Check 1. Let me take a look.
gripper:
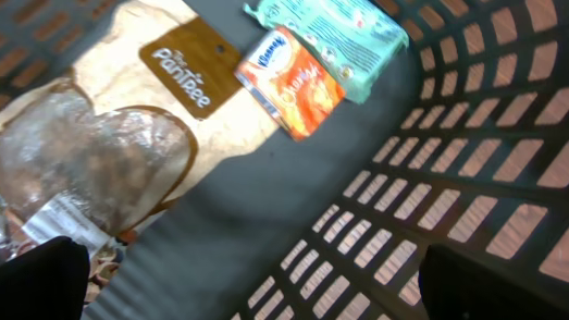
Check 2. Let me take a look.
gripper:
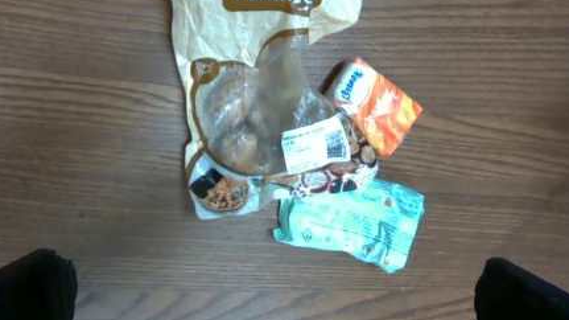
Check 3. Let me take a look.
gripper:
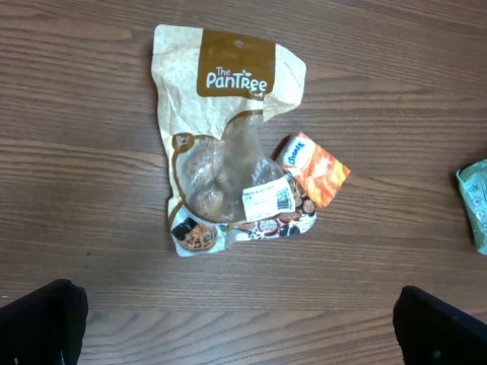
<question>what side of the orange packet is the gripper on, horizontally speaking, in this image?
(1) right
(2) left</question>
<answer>2</answer>
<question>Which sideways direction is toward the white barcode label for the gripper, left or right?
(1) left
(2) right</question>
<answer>2</answer>
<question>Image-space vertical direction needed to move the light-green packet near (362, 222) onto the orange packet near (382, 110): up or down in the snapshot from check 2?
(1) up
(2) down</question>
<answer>1</answer>
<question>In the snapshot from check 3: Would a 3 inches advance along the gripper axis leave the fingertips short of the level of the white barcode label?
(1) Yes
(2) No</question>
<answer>1</answer>
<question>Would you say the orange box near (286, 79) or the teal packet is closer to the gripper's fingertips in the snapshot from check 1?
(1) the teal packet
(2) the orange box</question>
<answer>2</answer>
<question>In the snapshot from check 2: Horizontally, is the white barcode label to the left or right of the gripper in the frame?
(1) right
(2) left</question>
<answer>1</answer>
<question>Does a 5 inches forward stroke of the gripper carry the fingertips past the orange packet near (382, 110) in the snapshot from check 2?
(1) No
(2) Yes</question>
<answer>1</answer>
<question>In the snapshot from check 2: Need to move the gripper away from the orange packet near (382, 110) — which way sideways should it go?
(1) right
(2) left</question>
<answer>2</answer>
